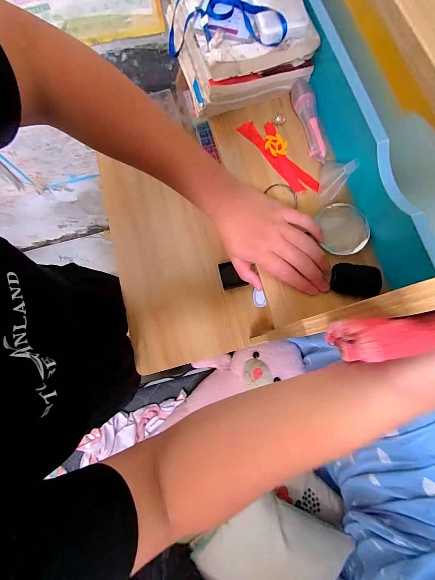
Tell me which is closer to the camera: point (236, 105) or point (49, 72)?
point (49, 72)

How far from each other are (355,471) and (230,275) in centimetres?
55.4

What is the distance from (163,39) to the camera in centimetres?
71.7

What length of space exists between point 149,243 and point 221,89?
67.9cm

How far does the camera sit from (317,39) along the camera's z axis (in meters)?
0.365

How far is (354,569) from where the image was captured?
0.829 m

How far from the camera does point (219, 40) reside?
366mm

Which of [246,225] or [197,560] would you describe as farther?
[197,560]

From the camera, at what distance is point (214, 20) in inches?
14.86

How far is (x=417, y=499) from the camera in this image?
42.0 cm

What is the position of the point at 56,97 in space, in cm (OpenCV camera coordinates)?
(-17.7, -21.1, 28.1)

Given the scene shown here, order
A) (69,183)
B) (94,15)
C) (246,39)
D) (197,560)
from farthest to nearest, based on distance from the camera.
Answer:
(69,183) > (197,560) > (94,15) > (246,39)

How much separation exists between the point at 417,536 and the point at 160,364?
1.987ft

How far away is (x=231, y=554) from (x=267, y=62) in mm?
1129

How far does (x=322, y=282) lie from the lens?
1.145 feet

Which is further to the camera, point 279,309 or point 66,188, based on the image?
point 66,188

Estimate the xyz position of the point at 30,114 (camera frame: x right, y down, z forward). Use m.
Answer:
(-0.207, -0.195, 0.285)

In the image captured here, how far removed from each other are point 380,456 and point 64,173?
4.410 feet

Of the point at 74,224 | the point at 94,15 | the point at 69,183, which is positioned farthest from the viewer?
the point at 74,224

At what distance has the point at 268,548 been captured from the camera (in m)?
0.708

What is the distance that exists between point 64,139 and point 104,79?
824 mm

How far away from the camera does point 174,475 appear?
246 millimetres

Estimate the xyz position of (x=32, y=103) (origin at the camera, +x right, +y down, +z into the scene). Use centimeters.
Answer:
(-20.1, -20.2, 27.9)
